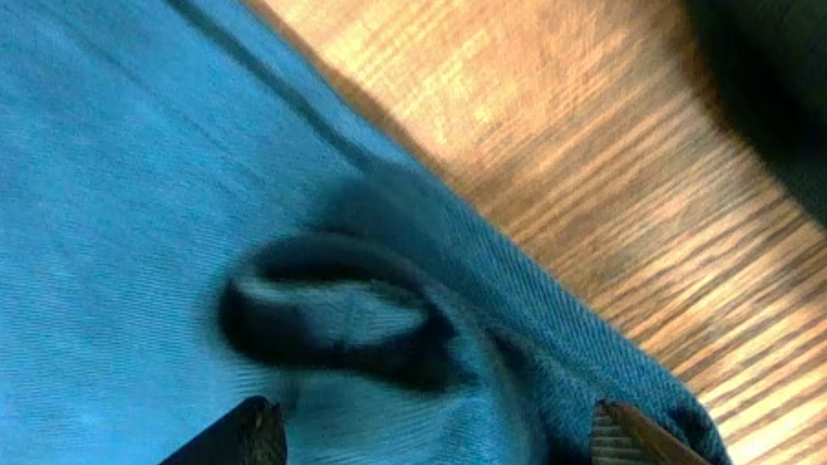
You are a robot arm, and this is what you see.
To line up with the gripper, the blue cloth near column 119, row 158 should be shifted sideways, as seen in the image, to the right.
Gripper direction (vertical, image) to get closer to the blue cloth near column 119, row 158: up.
